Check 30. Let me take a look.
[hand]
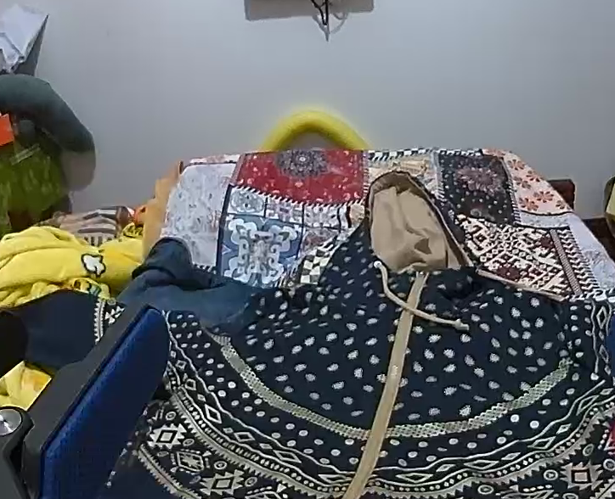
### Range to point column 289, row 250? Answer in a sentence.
The depth is 85 centimeters.

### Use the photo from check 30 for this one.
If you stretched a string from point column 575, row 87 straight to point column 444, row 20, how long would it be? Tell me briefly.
Around 49 centimeters, point to point.

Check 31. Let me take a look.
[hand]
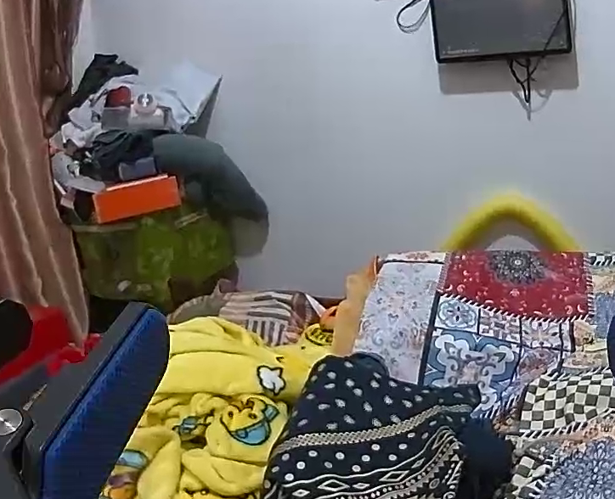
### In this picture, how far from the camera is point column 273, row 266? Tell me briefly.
193 centimeters or so.

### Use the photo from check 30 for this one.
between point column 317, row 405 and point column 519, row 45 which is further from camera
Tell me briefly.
Point column 519, row 45, I'd say.

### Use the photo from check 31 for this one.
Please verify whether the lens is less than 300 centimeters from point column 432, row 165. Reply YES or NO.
YES

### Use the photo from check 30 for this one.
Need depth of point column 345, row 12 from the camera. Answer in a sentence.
The depth is 148 centimeters.

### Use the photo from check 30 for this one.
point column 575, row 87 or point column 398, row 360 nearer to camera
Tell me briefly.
Closer: point column 398, row 360

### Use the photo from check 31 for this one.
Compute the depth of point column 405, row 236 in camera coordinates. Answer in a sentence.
It's roughly 166 centimeters from the lens.

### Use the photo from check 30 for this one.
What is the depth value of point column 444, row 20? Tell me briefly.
Somewhere near 144 centimeters.

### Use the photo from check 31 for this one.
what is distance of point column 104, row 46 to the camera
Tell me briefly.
Close to 200 centimeters.

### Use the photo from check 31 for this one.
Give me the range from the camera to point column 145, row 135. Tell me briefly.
161 centimeters or so.

